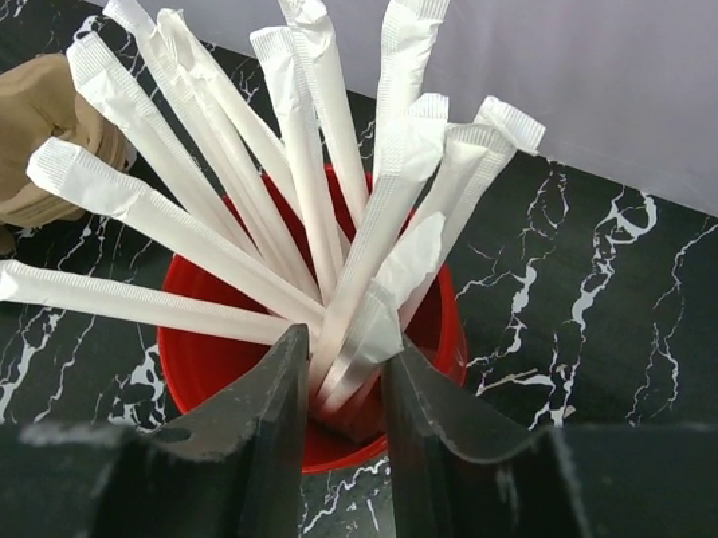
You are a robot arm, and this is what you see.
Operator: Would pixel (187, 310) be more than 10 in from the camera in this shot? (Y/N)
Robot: N.
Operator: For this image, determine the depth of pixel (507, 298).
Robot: The camera is 0.312 m from pixel (507, 298).
